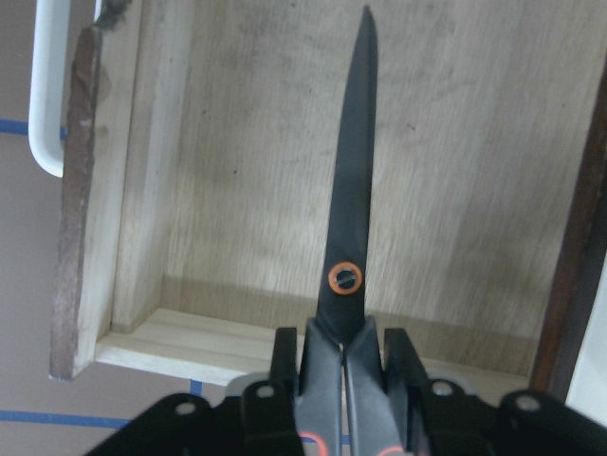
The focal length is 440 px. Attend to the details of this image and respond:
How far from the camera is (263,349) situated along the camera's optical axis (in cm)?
23.8

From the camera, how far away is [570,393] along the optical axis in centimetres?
18.3

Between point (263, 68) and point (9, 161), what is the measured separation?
9.08 inches

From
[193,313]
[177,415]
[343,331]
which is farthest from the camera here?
[193,313]

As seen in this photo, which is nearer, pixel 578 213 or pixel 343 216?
pixel 343 216

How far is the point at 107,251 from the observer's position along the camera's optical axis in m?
0.195

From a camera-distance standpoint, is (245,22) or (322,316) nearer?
(322,316)

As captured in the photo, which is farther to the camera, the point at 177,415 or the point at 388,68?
the point at 388,68

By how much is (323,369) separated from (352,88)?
94mm

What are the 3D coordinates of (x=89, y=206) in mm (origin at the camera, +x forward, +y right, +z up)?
(173, -86, 8)

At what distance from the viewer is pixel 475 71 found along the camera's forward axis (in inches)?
8.86

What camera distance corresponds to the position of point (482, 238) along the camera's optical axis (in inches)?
9.63

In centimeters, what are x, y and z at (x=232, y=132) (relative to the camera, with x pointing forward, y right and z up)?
(23.4, -4.0, 5.0)

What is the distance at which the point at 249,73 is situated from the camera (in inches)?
8.99

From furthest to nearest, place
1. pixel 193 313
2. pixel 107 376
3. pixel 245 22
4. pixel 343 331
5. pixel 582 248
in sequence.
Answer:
pixel 107 376 → pixel 193 313 → pixel 245 22 → pixel 582 248 → pixel 343 331

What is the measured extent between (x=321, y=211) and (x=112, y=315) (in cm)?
11.9

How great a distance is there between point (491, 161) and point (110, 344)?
0.705 ft

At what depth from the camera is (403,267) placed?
0.247m

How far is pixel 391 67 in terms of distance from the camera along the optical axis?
0.225m

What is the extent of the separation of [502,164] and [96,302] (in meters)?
0.213

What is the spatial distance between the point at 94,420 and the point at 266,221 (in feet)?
0.855

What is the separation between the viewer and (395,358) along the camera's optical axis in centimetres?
13.6

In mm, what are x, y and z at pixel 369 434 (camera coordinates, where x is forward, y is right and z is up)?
(135, 19, -64)
